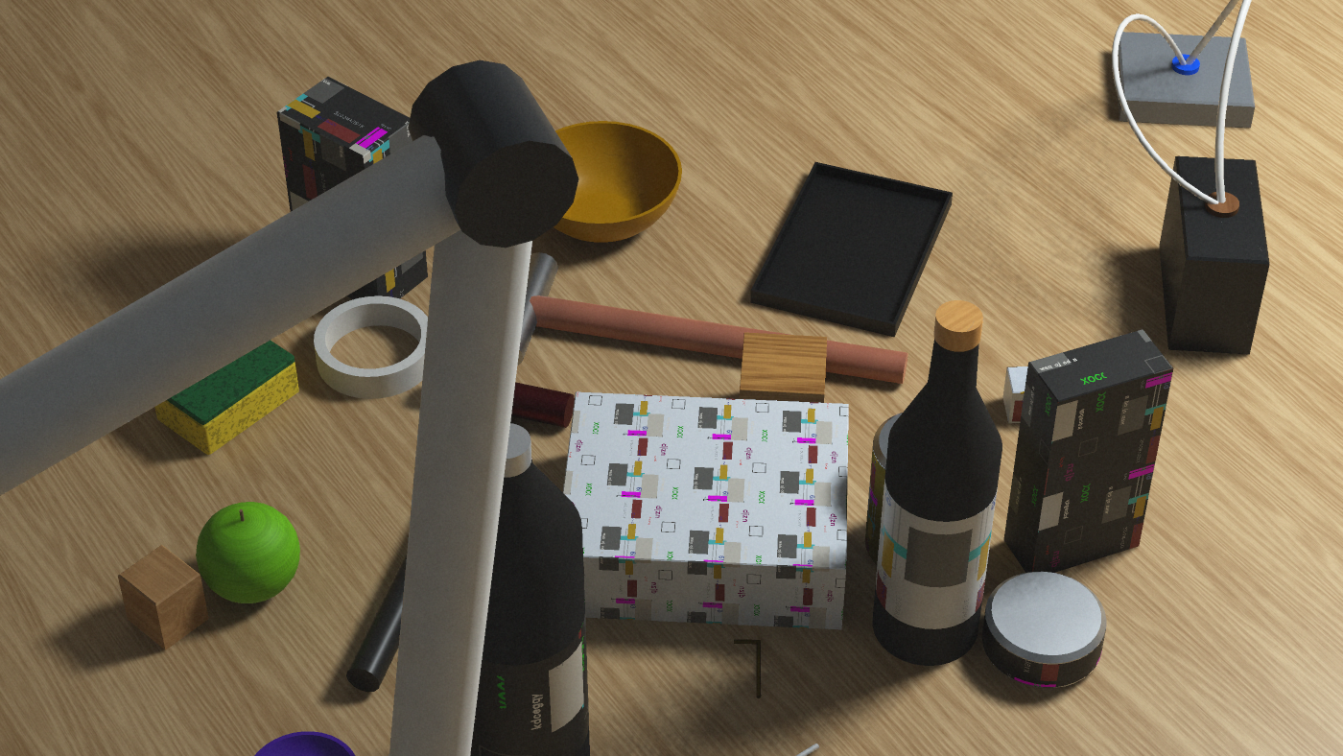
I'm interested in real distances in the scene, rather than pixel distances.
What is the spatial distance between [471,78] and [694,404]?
74.8cm

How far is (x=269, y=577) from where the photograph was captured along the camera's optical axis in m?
1.777

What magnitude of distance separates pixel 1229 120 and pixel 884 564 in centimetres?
68.6

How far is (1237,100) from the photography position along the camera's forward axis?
219.8cm

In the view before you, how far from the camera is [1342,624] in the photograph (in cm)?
180.1

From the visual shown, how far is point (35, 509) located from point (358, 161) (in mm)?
359

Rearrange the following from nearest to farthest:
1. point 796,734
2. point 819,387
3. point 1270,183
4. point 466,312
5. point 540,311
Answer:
1. point 466,312
2. point 796,734
3. point 819,387
4. point 540,311
5. point 1270,183

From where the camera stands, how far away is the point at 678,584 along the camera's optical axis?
177.3 cm

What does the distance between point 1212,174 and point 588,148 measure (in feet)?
1.718

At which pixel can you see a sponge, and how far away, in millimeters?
(231,397), 1911 millimeters

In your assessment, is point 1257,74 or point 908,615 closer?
point 908,615

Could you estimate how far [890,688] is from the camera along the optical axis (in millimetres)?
1758

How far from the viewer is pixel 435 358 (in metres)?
1.213

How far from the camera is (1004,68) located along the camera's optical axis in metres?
2.276

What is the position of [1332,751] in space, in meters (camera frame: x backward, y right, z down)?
(-1.719, 0.454, 0.256)

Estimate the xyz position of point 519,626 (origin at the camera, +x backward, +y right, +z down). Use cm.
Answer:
(-154.8, -9.4, 15.3)

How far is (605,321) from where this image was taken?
78.69 inches

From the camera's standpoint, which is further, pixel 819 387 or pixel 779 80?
pixel 779 80

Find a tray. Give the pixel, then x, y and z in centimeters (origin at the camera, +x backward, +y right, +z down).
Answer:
(852, 248), at (-209.1, 15.1, -10.8)
